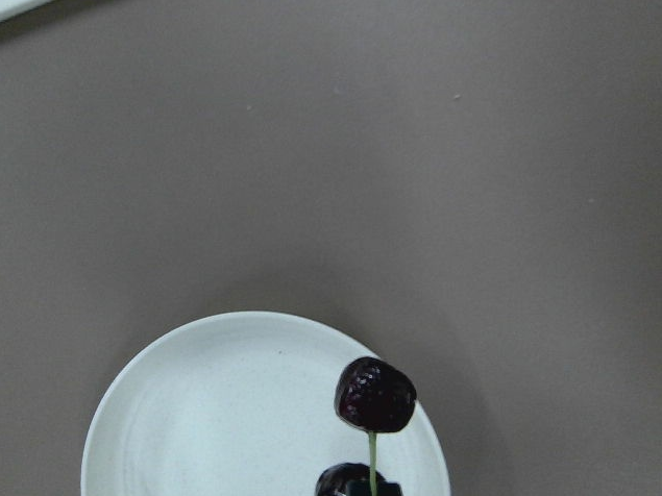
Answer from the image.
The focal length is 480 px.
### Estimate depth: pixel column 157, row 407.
I'd estimate 28.7 cm.

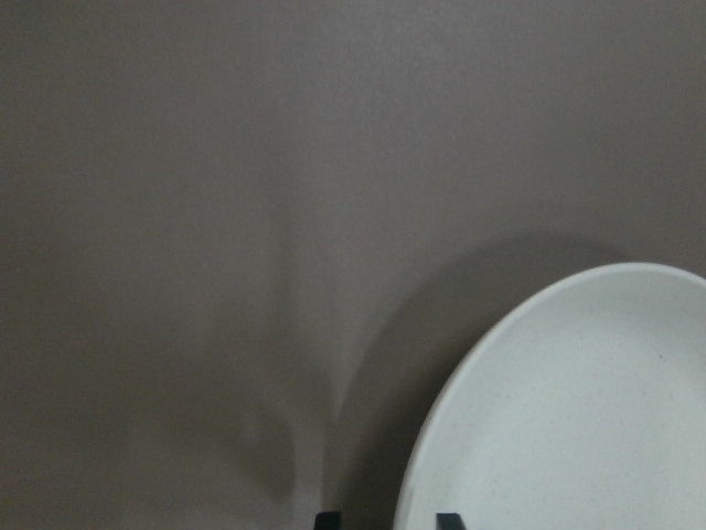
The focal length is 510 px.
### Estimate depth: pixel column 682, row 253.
I'd estimate 23.2 cm.

